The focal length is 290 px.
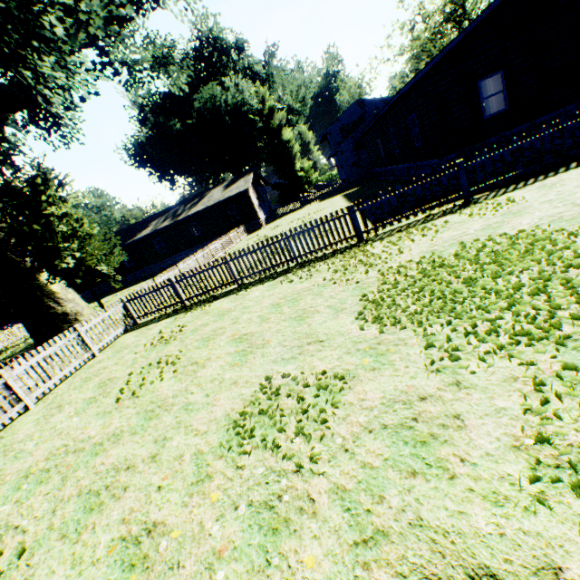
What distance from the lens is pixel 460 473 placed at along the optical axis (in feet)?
7.63

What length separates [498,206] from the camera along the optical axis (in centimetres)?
781

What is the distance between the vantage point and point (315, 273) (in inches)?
350

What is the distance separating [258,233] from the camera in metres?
29.2

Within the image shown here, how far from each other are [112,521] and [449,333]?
4.67 m

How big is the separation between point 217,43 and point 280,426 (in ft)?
185

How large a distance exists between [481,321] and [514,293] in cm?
82

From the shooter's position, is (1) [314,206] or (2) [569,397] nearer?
(2) [569,397]

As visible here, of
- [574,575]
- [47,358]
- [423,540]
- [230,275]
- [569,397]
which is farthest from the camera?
[230,275]

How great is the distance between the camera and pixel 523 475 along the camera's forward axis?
2.15 m

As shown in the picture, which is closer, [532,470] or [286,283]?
[532,470]

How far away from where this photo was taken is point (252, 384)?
4.69m

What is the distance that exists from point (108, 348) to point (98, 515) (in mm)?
8484

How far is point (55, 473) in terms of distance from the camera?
462 centimetres

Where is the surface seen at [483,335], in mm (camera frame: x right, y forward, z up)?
(2376, 3561, -562)

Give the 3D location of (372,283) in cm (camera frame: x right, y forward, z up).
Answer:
(184, 650, 15)

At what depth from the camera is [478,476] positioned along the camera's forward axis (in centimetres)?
226

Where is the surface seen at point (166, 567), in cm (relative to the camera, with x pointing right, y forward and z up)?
(-110, 258, -247)

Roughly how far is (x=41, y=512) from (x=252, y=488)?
3270mm

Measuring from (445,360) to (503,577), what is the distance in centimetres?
207

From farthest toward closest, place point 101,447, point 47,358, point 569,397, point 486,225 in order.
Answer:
1. point 47,358
2. point 486,225
3. point 101,447
4. point 569,397

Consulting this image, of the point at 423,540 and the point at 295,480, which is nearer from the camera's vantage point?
the point at 423,540

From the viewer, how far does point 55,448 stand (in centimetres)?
538
